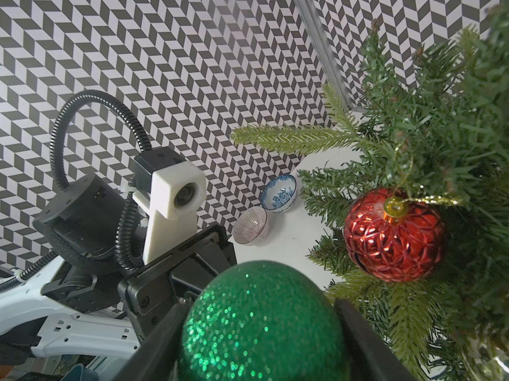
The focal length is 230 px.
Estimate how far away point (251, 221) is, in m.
0.686
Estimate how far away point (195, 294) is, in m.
0.174
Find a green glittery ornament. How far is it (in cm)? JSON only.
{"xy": [261, 328], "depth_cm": 6.7}
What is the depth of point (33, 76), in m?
0.471
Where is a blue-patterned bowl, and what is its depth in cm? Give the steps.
Location: (277, 196)
Endpoints: (269, 210), (292, 175)
Apparent size = √((292 − 269)² + (210 − 175)²) = 42 px
Physical size ≈ 12.5 cm
Depth = focal length × physical size / apparent size = 230 × 12.5 / 42 = 68.5 cm
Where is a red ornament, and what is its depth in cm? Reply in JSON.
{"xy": [394, 231], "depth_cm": 12.6}
